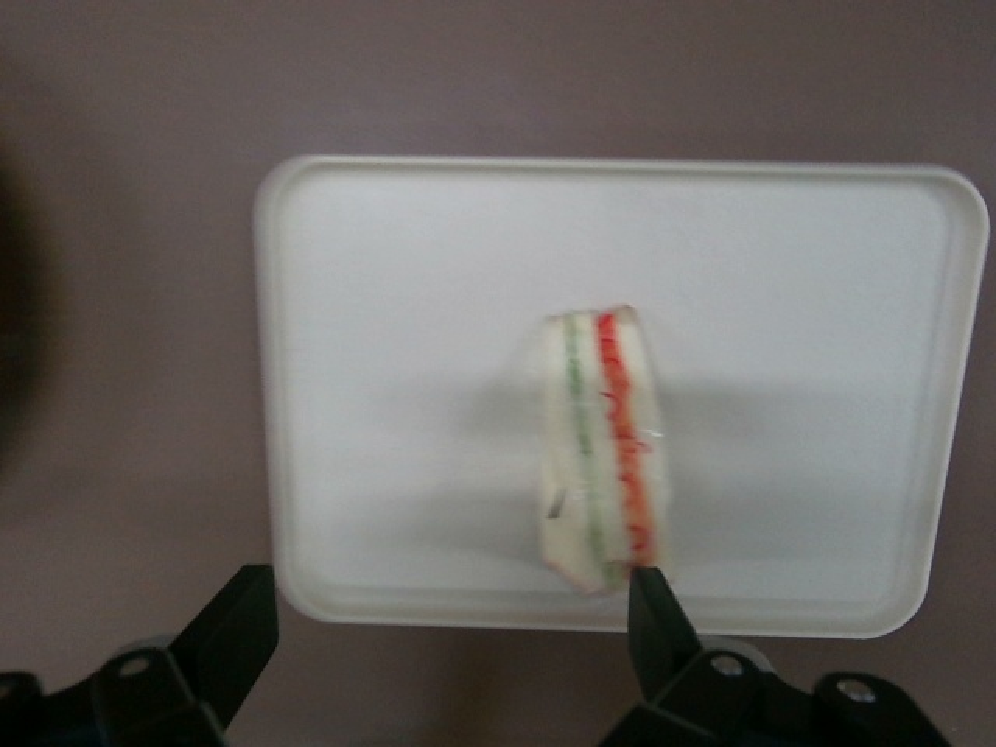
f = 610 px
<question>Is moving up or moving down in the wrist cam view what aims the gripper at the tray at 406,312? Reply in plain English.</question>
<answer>For the jaws to point directly at the tray at 406,312, the camera frame direction is up.</answer>
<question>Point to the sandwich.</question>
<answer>606,452</answer>
